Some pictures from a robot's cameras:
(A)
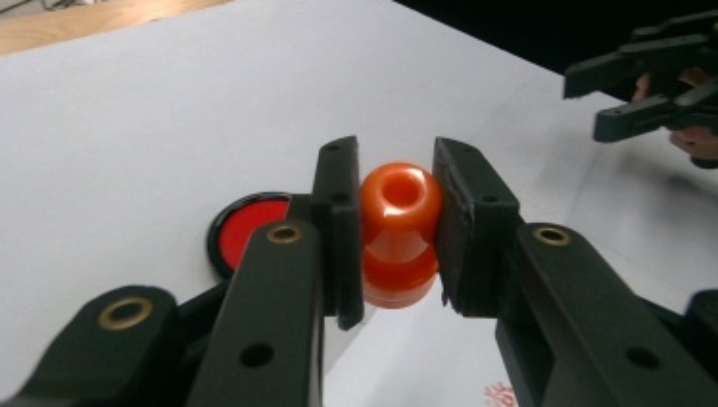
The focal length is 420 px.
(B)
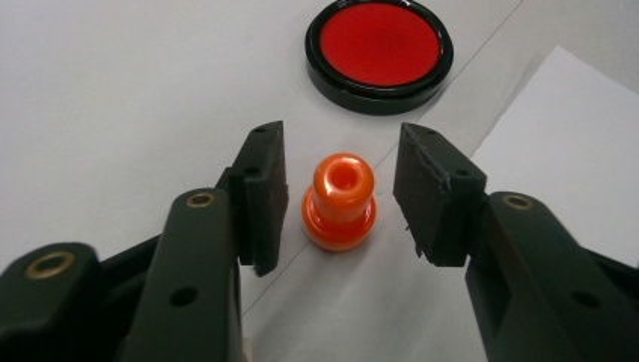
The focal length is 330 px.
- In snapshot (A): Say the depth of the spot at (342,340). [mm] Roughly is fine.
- 195mm from the camera.
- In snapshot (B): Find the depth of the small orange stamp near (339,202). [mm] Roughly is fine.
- About 88mm from the camera.
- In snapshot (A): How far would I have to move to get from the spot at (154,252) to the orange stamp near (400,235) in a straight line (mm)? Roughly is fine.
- I get 161mm.
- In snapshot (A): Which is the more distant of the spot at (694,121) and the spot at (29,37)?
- I'd go with the spot at (29,37).
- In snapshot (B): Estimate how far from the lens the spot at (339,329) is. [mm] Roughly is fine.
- Approximately 109mm.
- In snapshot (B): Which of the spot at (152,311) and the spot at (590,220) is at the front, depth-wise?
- The spot at (152,311) is nearer the lens.
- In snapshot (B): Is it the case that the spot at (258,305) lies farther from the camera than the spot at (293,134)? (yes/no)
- No.
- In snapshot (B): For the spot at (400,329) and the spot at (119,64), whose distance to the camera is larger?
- The spot at (119,64) is further away.
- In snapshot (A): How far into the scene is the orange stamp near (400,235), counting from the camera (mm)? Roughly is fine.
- Its depth is about 97mm.
